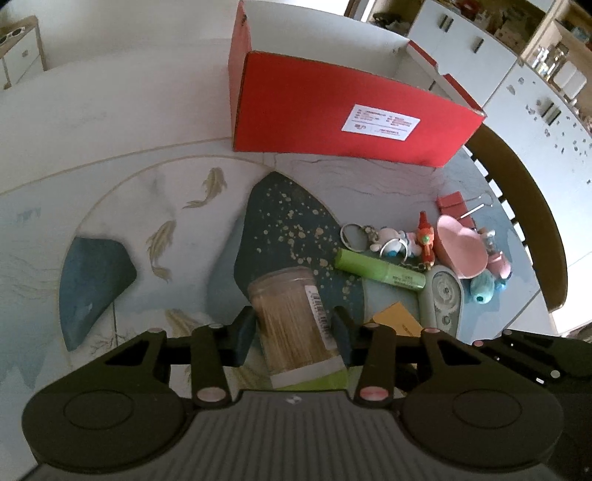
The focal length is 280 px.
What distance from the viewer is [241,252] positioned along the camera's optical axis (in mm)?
199

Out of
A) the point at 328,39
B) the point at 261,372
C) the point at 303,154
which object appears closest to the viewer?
the point at 261,372

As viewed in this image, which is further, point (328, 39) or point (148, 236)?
point (328, 39)

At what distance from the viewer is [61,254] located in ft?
0.525

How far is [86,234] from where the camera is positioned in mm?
173

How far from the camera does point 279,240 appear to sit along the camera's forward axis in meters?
0.211

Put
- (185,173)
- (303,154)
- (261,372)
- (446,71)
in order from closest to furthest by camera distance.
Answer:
(261,372) < (185,173) < (303,154) < (446,71)

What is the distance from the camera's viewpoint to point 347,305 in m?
0.198

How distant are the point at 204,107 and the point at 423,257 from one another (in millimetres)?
271

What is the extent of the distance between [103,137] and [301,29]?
286mm

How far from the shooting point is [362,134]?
246 millimetres

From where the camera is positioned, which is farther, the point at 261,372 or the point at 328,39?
the point at 328,39

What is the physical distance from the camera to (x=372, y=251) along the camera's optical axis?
8.45 inches

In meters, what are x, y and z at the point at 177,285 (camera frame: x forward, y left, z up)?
(0.176, 0.079, -0.027)

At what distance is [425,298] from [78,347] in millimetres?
262

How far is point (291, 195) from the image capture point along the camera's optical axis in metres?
0.235

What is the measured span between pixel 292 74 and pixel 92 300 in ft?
0.706

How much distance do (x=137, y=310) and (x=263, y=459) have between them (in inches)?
6.16

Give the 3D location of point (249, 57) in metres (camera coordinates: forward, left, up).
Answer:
(0.156, 0.030, 0.129)

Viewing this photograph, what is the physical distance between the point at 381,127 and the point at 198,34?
685 millimetres

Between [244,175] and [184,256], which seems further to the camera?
[244,175]

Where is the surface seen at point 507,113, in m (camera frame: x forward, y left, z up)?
(1.204, -1.351, 0.841)

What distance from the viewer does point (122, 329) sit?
15.2 cm
